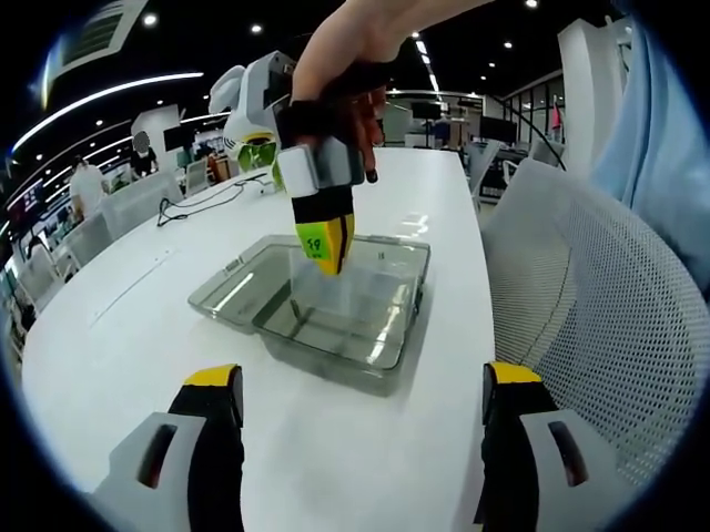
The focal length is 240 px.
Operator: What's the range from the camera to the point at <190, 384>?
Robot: Roughly 7.1cm.
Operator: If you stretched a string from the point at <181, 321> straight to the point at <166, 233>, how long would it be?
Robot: Roughly 46.2cm.
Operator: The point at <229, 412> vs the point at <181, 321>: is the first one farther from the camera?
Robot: Nope.
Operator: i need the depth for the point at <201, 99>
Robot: Roughly 324.9cm.
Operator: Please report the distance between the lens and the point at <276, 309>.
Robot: Roughly 19.3cm.
